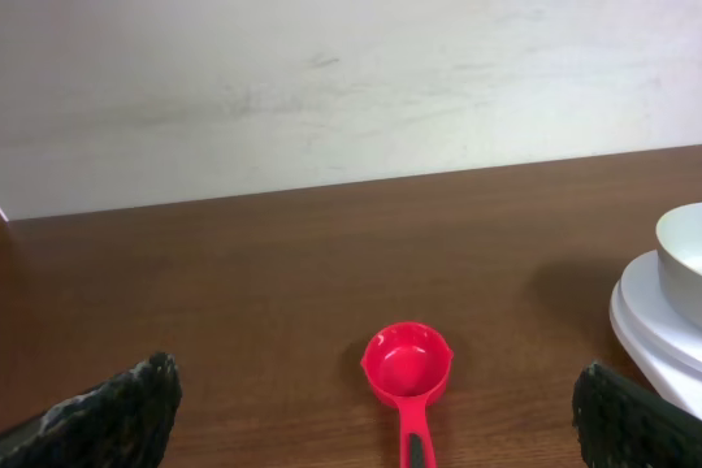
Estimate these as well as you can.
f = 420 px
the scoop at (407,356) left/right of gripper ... right
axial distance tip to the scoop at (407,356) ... 164 mm
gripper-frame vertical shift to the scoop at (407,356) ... down 141 mm
